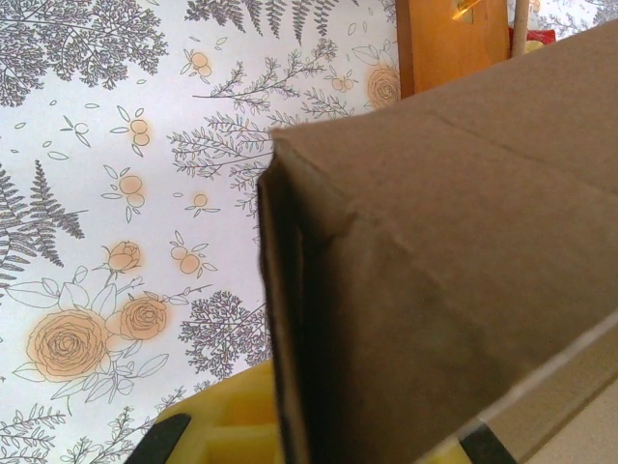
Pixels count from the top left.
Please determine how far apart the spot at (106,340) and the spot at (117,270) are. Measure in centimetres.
It's about 4.2 cm.
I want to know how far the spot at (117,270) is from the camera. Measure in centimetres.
That's 22.8 cm.
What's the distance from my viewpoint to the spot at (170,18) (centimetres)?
24.5 cm from the camera.
